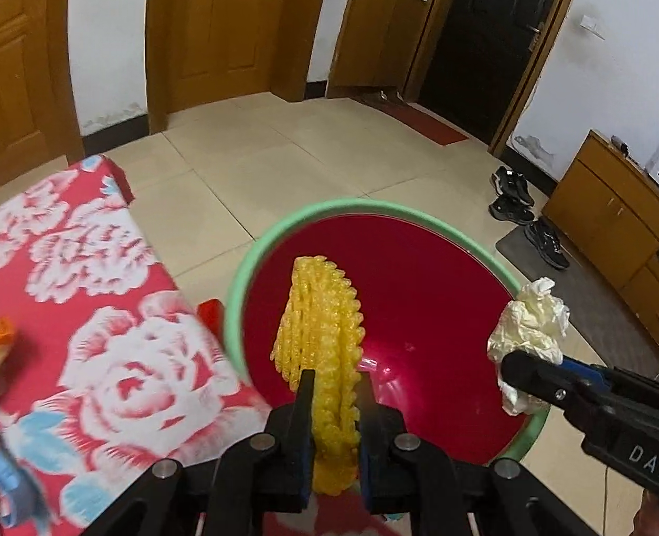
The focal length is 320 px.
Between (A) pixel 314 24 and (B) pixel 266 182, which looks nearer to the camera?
(B) pixel 266 182

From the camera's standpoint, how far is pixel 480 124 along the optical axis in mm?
2031

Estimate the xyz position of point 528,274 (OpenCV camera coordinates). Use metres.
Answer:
(0.779, 0.012, 1.100)

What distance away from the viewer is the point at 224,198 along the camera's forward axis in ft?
3.605

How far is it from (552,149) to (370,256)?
6.646 feet

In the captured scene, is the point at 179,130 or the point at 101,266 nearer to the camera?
the point at 101,266

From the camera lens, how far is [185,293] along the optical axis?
812mm

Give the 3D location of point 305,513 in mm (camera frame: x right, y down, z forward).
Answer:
(-11, 98, 102)

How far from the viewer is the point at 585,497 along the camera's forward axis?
0.521 m

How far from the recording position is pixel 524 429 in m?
0.162

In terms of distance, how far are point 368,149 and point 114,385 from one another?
1.579 m

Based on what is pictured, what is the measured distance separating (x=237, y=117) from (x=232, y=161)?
0.494 meters

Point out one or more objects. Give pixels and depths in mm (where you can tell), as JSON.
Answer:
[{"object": "cabinet", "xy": [613, 218], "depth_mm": 1045}, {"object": "red floral cloth", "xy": [125, 370], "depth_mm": 130}, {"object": "yellow foam net", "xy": [322, 339]}]

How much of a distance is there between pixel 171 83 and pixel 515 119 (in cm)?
209.5

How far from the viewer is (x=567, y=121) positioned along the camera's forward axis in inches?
56.49

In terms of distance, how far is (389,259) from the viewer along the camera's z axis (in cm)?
31.9

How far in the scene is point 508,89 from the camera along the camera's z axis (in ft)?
5.681

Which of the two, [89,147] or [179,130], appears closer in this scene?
[89,147]
